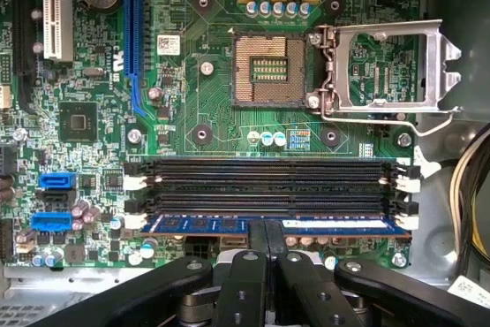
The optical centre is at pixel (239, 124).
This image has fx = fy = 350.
Suppose the camera sits at the origin with axes x right, y down, z forward. Where, in m, is the metal-framed processor socket?
(0.015, -0.032, 0.200)
